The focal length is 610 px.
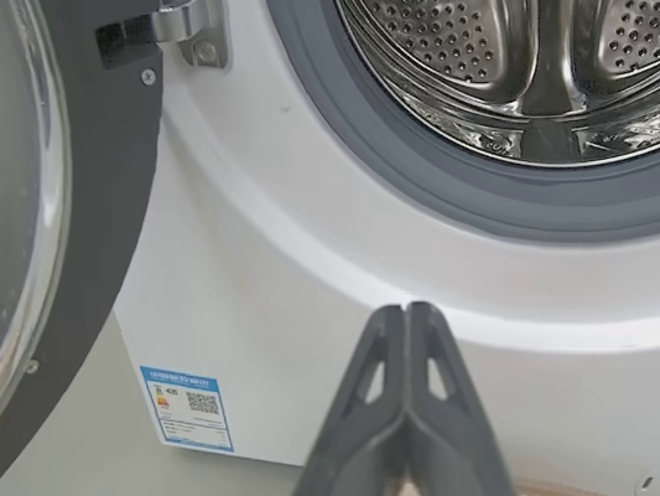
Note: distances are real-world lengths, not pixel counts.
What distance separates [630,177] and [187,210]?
0.29 metres

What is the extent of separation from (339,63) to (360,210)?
0.10m

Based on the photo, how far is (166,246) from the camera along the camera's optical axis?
1.446 feet

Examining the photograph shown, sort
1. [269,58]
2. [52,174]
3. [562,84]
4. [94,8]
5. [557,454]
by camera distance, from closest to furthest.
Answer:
[52,174]
[94,8]
[269,58]
[557,454]
[562,84]

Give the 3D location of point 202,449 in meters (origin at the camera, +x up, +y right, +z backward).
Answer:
(-0.193, -0.121, -0.598)

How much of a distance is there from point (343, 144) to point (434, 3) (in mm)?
382

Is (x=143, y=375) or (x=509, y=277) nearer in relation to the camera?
(x=509, y=277)

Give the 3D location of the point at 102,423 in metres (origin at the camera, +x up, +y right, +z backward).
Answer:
(-0.186, -0.238, -0.673)

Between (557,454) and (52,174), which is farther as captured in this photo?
(557,454)

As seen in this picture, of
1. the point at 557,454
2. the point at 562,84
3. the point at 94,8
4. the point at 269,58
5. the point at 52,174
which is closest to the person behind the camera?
the point at 52,174

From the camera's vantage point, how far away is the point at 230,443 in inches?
22.86

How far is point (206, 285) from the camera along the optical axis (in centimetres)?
45.7

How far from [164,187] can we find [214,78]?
7.8cm

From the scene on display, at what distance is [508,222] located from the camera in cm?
38.5

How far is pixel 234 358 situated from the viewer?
501 millimetres

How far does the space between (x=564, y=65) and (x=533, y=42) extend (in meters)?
0.05

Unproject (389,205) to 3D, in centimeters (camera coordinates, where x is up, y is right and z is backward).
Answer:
(2.8, 3.9, -40.2)

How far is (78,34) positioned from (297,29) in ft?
0.37

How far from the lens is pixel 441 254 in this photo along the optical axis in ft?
1.36

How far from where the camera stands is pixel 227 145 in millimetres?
404

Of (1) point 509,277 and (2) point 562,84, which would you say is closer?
(1) point 509,277

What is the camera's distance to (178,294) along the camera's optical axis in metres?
0.47

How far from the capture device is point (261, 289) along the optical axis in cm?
44.4
